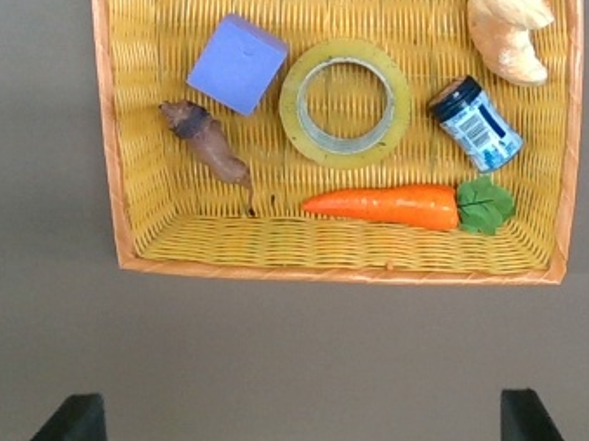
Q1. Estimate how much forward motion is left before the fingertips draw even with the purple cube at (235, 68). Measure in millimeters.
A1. 400 millimeters in the pointing direction.

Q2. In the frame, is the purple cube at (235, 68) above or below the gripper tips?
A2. The purple cube at (235, 68) appears above the gripper tips in the frame.

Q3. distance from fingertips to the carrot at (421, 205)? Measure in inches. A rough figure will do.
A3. Close to 18 inches.

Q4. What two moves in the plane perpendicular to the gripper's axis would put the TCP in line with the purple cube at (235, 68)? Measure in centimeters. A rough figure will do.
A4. You'd move 8 centimeters left and 9 centimeters up.

